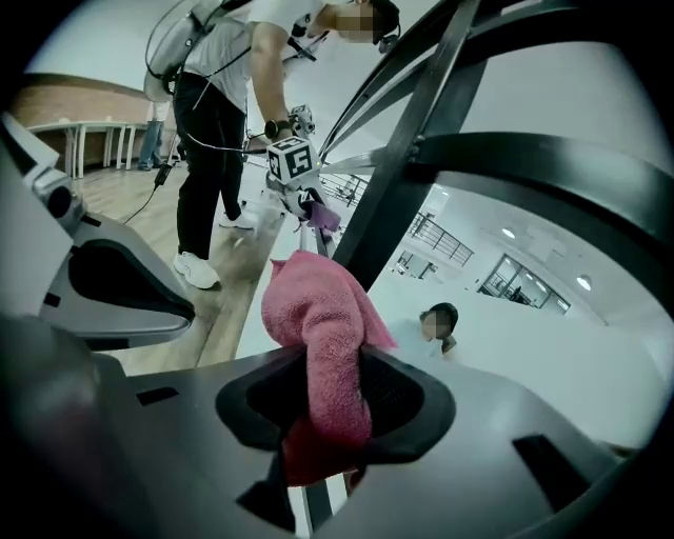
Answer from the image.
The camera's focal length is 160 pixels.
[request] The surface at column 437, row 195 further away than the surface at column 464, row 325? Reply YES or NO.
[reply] YES.
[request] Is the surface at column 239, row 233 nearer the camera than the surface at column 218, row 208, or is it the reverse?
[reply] The nearer to the camera, of the surface at column 239, row 233 and the surface at column 218, row 208, is the surface at column 239, row 233.
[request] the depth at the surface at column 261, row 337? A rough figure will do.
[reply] From the lens, the surface at column 261, row 337 is about 18 inches away.
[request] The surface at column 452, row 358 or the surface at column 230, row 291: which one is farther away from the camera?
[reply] As for the surface at column 452, row 358 and the surface at column 230, row 291, the farther away is the surface at column 452, row 358.
